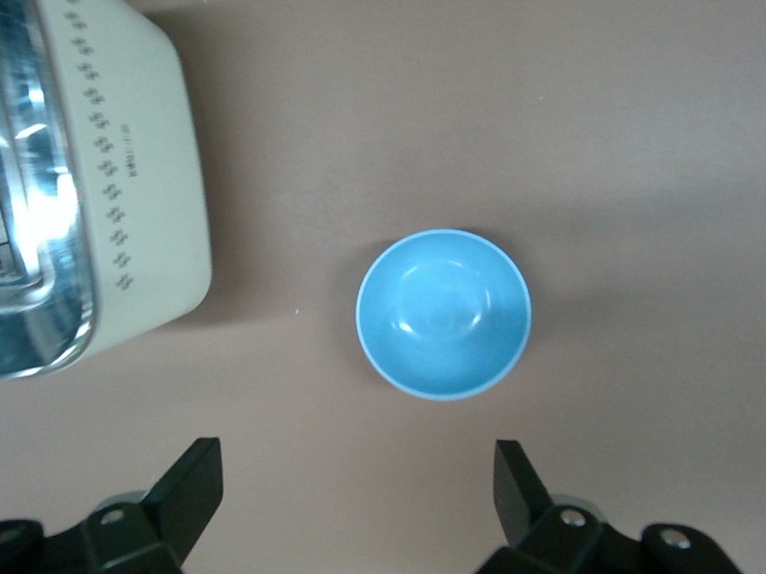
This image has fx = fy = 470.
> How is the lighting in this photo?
The lighting is fairly soft and a little dim, with bright reflections on the shiny surfaces.
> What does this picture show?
A blue bowl sits on a plain greyish-beige surface near a white appliance-like object with a shiny top, with two black gripper fingers at the bottom edge.
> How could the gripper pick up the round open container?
Pinch it by the rim.
> How far do I shift left or right to line up with the blue bowl at pixel (x=443, y=315) (meters)? Round it. Count right as positive.
0.06
